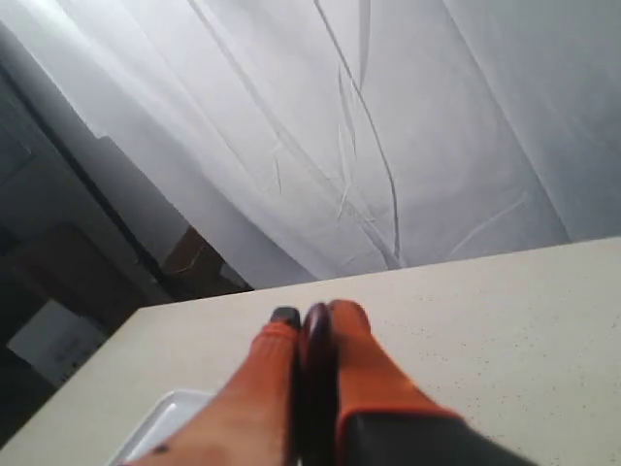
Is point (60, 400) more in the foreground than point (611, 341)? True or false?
False.
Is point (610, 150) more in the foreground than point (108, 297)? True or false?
True.
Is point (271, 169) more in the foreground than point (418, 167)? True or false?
False.
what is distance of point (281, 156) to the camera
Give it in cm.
73.2 cm.
